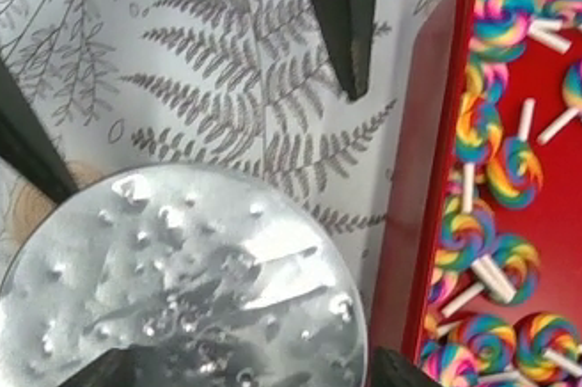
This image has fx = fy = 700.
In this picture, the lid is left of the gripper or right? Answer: left
